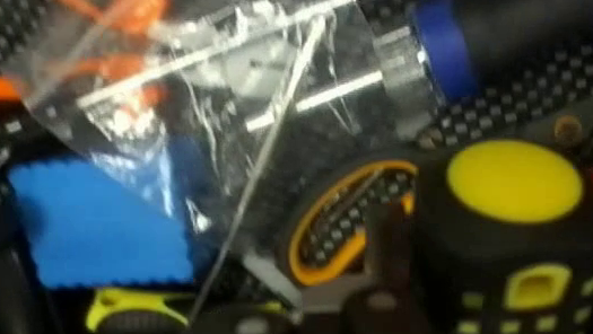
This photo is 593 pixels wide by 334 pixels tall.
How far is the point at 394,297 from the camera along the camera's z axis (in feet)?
0.412

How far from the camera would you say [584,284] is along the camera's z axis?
13.4 centimetres

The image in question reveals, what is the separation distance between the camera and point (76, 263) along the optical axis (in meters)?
0.342

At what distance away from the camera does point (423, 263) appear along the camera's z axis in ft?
0.458

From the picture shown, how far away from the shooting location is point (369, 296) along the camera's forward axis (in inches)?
5.00

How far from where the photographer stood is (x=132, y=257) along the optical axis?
340 millimetres

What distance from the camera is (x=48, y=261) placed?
0.343m
